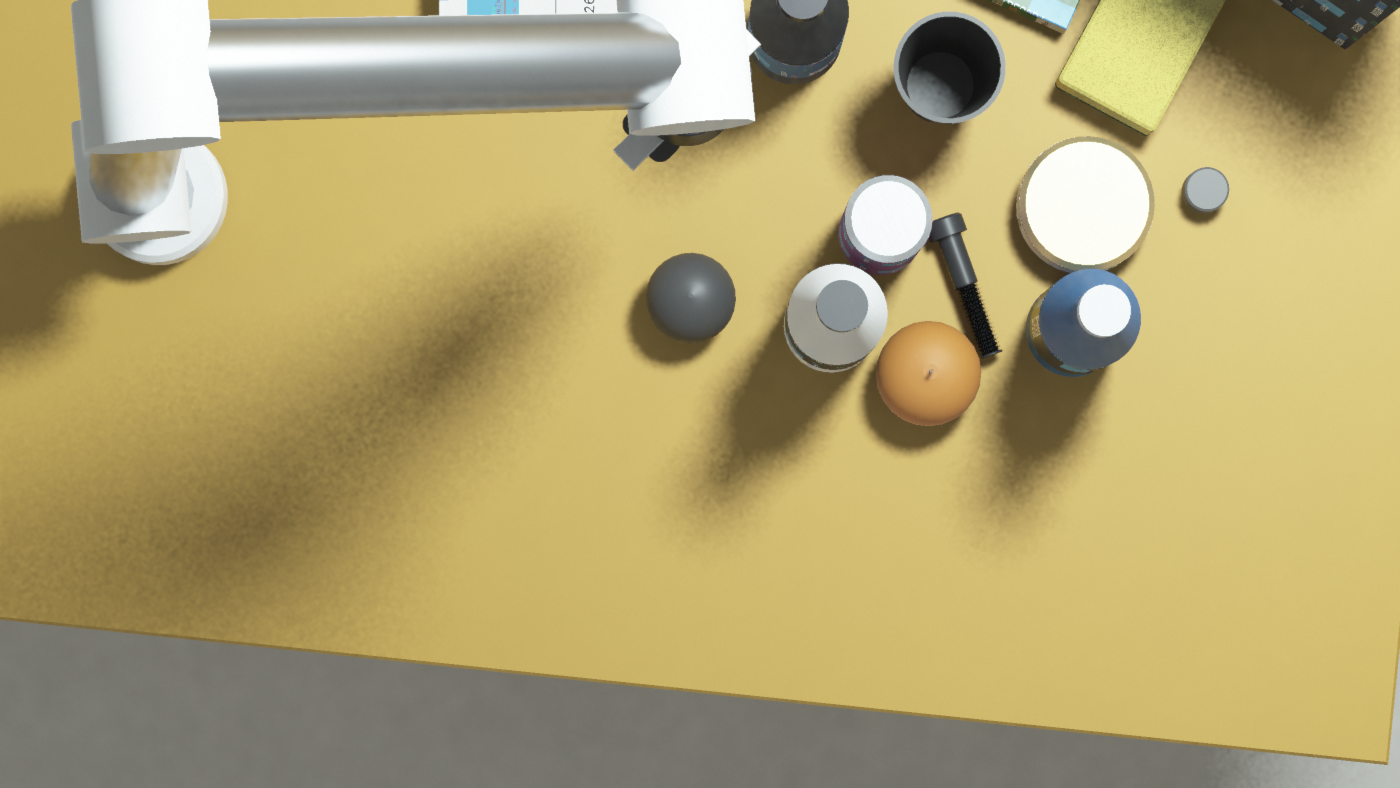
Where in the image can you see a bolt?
(964,278)

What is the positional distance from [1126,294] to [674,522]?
341 mm

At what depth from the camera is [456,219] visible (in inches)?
115.70

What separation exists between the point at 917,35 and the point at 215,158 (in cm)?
45.1

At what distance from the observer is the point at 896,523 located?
2.93 metres

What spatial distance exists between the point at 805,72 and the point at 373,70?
624 mm

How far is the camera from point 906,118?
2.94 m

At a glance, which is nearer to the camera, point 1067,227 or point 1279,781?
point 1067,227

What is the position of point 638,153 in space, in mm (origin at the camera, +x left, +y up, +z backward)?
(35, 136, -2628)

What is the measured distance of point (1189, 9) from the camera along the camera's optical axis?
2906 millimetres

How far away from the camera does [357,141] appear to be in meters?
2.94

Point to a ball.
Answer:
(690, 298)

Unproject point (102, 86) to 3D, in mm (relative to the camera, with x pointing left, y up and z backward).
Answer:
(285, 147, -2219)

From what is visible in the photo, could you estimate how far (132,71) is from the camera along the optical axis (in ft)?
7.26

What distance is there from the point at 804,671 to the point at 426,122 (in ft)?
1.38

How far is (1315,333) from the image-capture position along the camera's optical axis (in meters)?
2.94

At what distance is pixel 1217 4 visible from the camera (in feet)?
9.53

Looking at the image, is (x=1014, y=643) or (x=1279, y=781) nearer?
(x=1014, y=643)

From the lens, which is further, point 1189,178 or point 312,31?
point 1189,178
